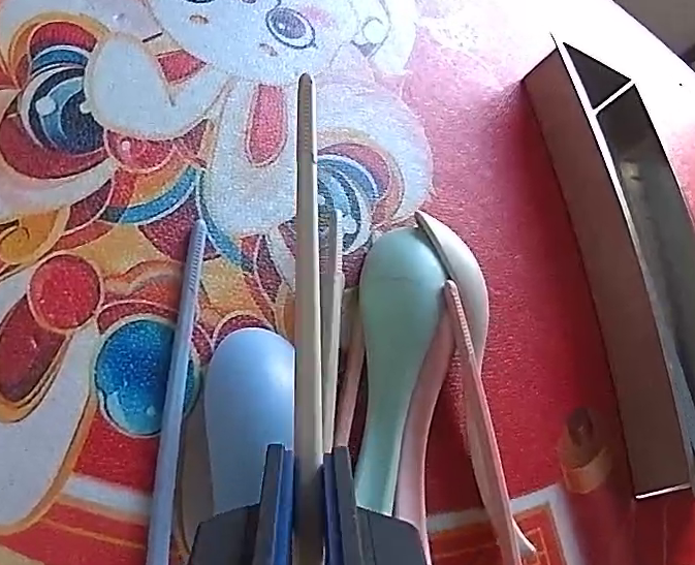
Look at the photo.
the surface at 233,362 compared to the surface at 292,238, nearer:
surface at 233,362
camera-to-surface at 657,116 distance (mm):
516
the surface at 267,321 distance to camera (mm):
228
